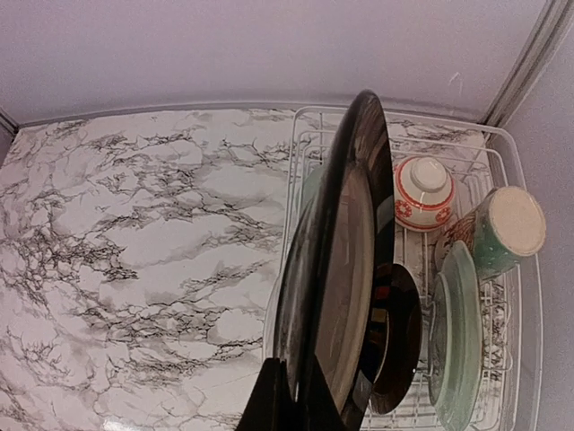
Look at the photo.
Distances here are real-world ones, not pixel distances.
Question: Pixel (193,190) to pixel (450,292), how far? Reply in plain English.
Answer: Taking depth into account, pixel (193,190) and pixel (450,292) are 0.389 meters apart.

Question: Is pixel (193,190) or is pixel (426,201) the farther one from the camera? Reply in plain English.
Answer: Checking pixel (193,190) against pixel (426,201), the farther from the camera turns out to be pixel (193,190).

Question: What's the distance to pixel (97,307) from the camera position? Reply in plain English.
Answer: In camera coordinates, pixel (97,307) has a depth of 0.415 meters.

Question: Any idea how far pixel (426,201) is from pixel (474,248)? Reply in plain English.
Answer: The estimated distance from pixel (474,248) to pixel (426,201) is 0.102 meters.

